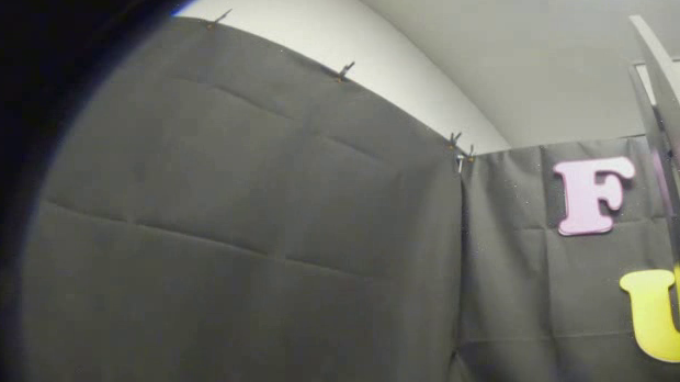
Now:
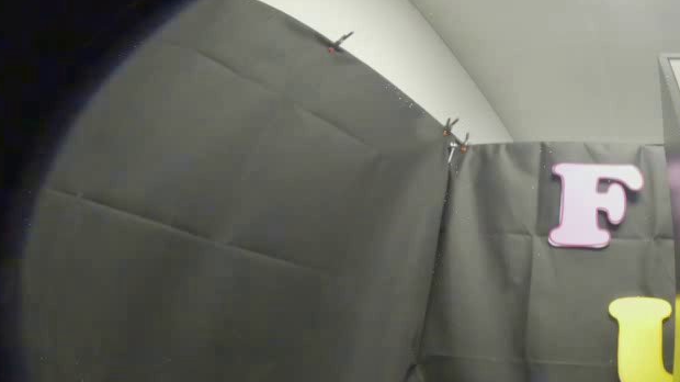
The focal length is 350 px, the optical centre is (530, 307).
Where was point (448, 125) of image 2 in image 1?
[452, 139]
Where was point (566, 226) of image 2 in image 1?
[572, 217]
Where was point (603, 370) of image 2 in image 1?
[623, 337]
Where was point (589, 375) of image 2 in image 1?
[611, 343]
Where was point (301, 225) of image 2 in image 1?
[343, 236]
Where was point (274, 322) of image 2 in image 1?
[332, 319]
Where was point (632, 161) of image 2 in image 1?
[622, 153]
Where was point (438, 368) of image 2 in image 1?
[476, 352]
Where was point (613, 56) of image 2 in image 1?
[591, 55]
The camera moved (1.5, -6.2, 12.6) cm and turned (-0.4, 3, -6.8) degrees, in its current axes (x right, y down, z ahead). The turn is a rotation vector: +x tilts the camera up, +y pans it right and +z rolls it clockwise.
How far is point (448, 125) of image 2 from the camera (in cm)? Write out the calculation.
Match in image 1: (452, 139)
Lens distortion: too large to triangulate
Estimated depth ≈ 115.8 cm
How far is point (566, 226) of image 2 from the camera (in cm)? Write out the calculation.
Match in image 1: (572, 217)
Lens distortion: too large to triangulate
Estimated depth ≈ 103.9 cm
